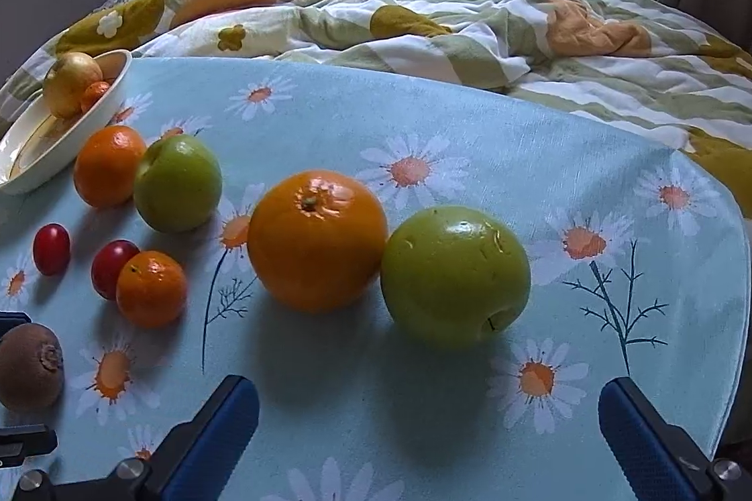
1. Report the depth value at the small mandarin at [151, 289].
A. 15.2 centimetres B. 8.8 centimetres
A
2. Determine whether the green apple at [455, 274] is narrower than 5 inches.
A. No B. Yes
B
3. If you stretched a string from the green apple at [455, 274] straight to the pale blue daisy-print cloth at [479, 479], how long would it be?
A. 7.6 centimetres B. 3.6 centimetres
A
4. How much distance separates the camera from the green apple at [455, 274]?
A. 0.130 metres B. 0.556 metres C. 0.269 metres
A
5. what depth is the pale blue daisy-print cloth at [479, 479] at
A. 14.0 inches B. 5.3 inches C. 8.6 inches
B
